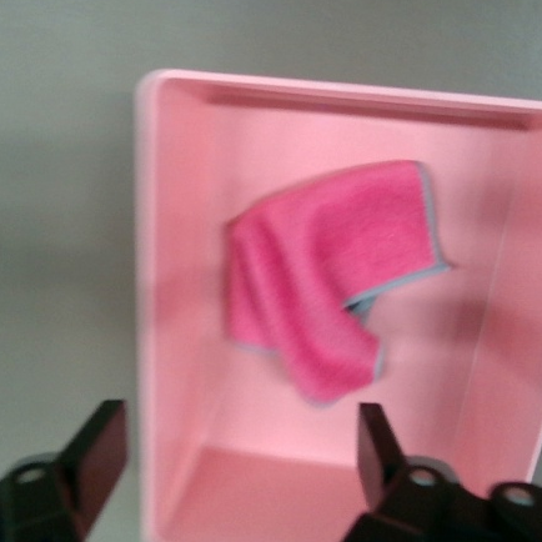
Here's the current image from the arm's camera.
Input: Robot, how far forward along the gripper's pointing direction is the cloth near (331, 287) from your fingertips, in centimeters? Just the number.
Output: 18.1
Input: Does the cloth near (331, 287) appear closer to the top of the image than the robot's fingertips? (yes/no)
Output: yes
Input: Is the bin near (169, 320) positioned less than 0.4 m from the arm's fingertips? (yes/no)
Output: yes
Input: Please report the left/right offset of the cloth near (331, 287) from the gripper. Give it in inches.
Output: right: 2.0
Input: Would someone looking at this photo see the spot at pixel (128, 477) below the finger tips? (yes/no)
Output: yes
